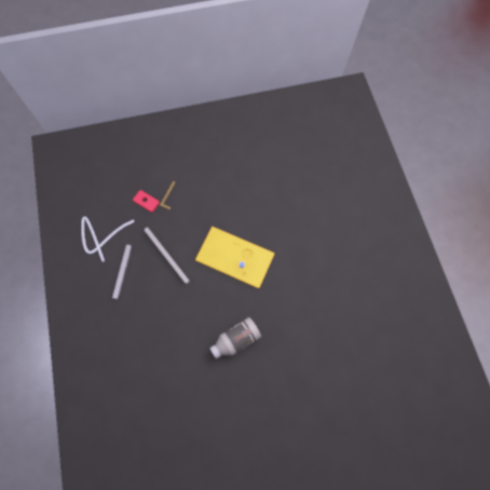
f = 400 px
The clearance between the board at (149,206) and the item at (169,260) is 0.05m.
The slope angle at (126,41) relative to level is 90 degrees.
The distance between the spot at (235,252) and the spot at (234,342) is 0.25m.
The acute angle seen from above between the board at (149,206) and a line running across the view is 32 degrees.
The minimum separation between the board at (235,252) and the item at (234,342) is 0.09m.
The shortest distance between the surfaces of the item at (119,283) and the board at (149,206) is 0.12m.
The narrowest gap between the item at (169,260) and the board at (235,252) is 0.05m.
